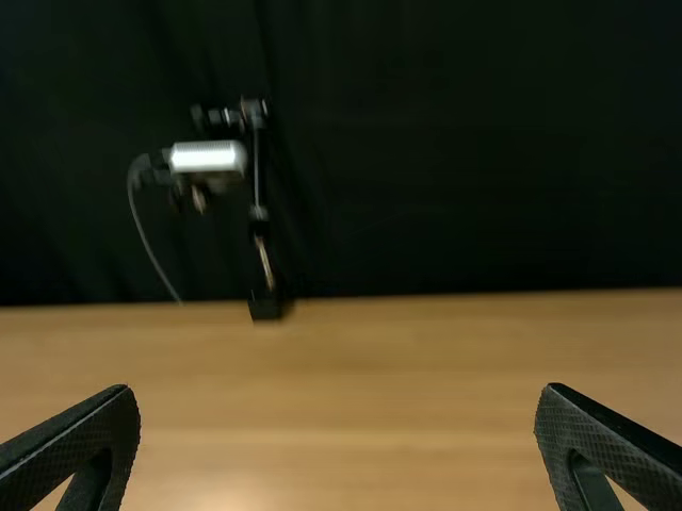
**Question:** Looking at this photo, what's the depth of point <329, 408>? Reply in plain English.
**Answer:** Roughly 475 mm from the viewpoint.

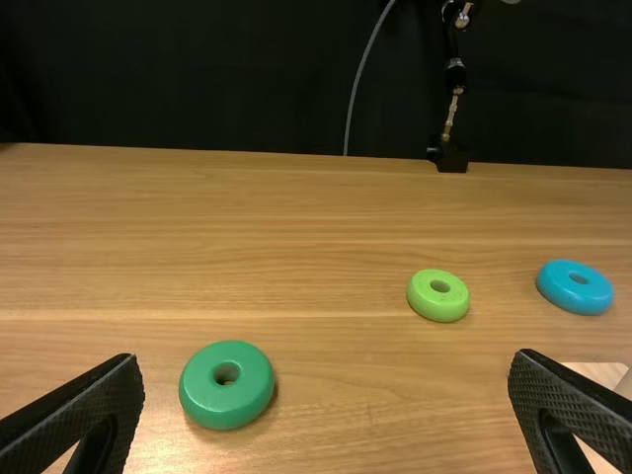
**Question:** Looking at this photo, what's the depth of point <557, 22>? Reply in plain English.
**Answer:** Roughly 649 mm from the viewpoint.

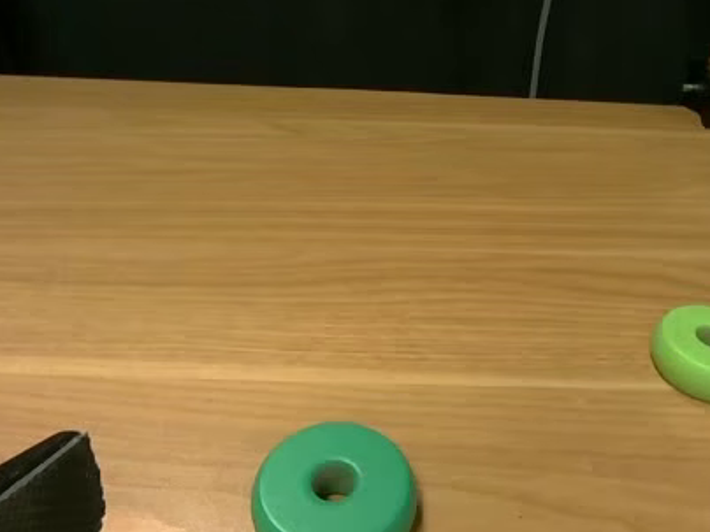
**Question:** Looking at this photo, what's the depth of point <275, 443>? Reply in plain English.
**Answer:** Roughly 286 mm from the viewpoint.

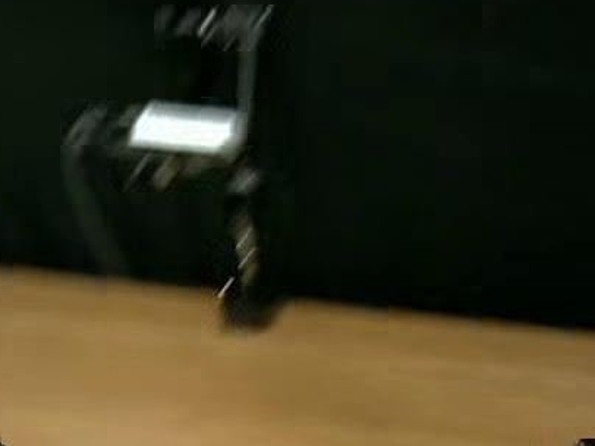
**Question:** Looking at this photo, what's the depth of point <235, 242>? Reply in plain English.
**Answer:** Roughly 609 mm from the viewpoint.

